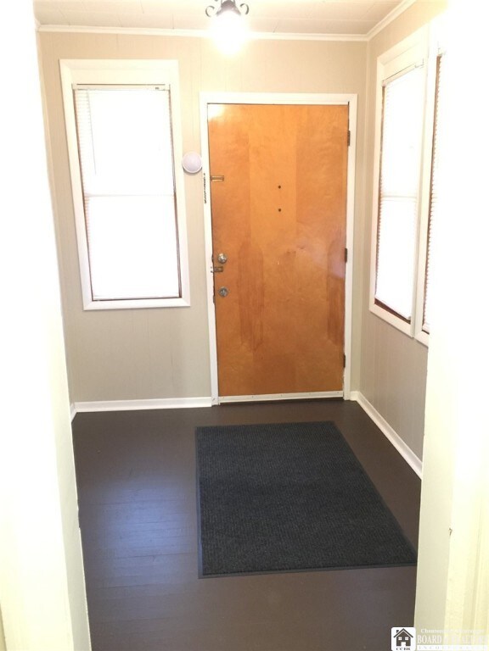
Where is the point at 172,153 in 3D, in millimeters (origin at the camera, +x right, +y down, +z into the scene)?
(-486, -1164, 3605)

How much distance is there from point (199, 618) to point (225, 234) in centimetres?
247

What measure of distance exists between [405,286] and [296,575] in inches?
69.0

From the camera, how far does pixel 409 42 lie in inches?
115

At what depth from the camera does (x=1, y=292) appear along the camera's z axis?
3.35 feet

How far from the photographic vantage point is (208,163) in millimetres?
3643

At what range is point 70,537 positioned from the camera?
1.24 m

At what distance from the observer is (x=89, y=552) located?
242 centimetres

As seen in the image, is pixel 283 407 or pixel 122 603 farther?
pixel 283 407

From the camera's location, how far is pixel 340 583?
87.0 inches

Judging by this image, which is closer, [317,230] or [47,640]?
[47,640]

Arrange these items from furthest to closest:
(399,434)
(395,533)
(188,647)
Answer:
1. (399,434)
2. (395,533)
3. (188,647)

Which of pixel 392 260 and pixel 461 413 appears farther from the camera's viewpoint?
pixel 392 260

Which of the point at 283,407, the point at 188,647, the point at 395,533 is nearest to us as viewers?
the point at 188,647

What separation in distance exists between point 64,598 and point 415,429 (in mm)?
2341

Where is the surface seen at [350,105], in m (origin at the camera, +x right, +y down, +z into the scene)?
(0.73, -1.52, 3.66)

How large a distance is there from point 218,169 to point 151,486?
212 centimetres

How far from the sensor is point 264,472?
3.10 m

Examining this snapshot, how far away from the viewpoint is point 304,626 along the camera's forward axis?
6.50 feet

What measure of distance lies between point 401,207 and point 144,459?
2.19 m

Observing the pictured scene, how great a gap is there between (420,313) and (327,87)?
1744 mm

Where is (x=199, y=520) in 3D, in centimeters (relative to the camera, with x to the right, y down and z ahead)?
(-23, 97, 264)

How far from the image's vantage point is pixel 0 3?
943mm
